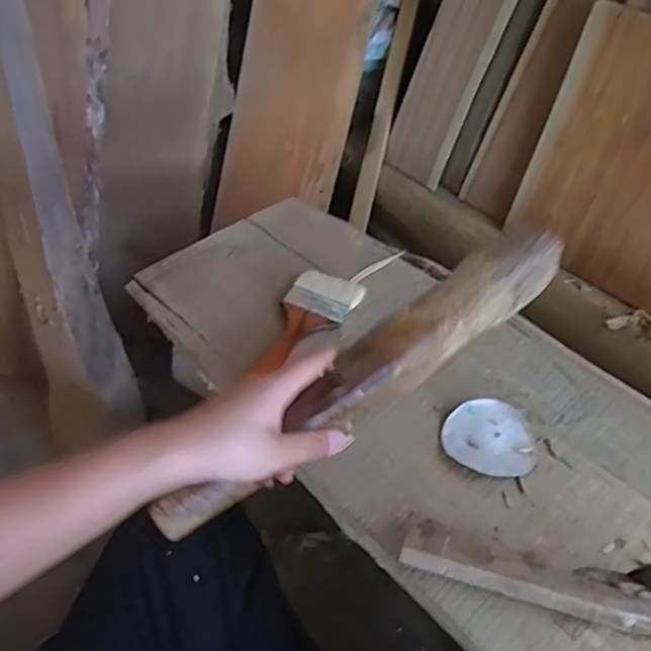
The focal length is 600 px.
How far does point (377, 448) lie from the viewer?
558 mm

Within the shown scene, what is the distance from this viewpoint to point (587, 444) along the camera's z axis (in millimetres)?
557

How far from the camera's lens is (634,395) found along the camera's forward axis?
0.597 metres

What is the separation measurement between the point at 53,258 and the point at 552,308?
65.1 cm

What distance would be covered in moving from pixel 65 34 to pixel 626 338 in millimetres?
799

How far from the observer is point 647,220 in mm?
747

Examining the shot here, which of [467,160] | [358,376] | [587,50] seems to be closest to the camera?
[358,376]

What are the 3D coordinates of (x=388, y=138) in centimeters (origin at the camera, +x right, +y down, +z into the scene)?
(10.5, -30.9, 99.3)

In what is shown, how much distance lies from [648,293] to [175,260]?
60.2 centimetres

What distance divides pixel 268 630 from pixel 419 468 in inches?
8.73

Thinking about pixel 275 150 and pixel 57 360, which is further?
pixel 275 150

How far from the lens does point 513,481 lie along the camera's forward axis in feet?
1.745

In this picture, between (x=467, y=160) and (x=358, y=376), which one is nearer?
(x=358, y=376)

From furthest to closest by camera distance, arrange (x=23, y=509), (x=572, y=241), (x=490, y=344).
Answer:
(x=572, y=241)
(x=490, y=344)
(x=23, y=509)

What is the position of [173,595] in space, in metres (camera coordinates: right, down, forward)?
(-0.145, 0.258, 0.573)

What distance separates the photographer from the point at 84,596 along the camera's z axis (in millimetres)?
581

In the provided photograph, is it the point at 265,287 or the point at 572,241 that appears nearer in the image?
the point at 265,287

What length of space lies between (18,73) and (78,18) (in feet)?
0.396

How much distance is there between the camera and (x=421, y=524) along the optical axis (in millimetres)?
485

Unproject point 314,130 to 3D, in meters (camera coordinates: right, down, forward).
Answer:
(-0.017, -0.316, 0.974)

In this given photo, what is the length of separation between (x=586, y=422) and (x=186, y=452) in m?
0.386

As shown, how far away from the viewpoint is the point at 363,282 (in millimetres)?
685

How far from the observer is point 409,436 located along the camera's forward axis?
56.7 cm
